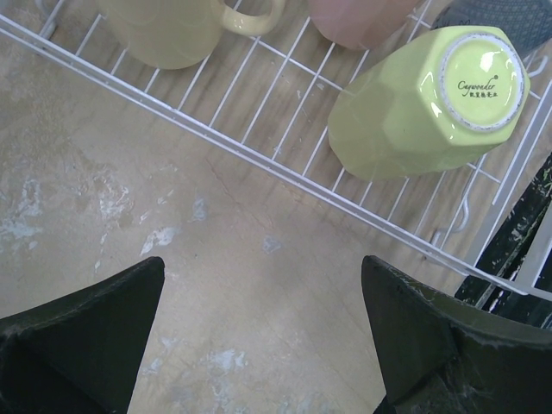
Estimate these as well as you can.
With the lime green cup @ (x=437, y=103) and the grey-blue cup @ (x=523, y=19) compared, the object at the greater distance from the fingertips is the grey-blue cup.
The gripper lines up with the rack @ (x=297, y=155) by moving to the right.
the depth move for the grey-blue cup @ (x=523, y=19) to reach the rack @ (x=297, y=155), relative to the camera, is farther
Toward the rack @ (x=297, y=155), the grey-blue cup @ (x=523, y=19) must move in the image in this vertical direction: down.
